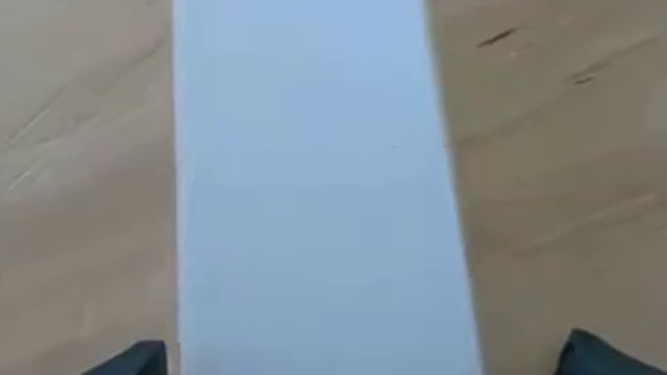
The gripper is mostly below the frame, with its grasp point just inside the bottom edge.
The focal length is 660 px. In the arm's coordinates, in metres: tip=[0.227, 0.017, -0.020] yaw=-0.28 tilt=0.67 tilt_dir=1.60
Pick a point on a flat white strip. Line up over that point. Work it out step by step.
Flat white strip: pixel (325, 254)
Going straight down, the gripper lands at: (359, 373)
Gap right in the image: about -0.003 m
Gap up in the image: about 0.018 m
Image right, in the arm's axes = (cos(yaw), sin(yaw)) = (cos(-0.28), sin(-0.28)) = (0.961, -0.276)
Image up, in the arm's axes = (-sin(yaw), cos(yaw)) = (0.276, 0.961)
Move = gap right * image right + gap up * image up = -0.003 * (0.961, -0.276) + 0.018 * (0.276, 0.961) = (0.002, 0.018) m
Target = tip + move = (0.227, 0.017) + (0.002, 0.018) = (0.229, 0.035) m
Length of the move = sqrt(0.002^2 + 0.018^2) = 0.018 m
Lined up before moving (within 0.02 m)? 0.018 < 0.02, so yes
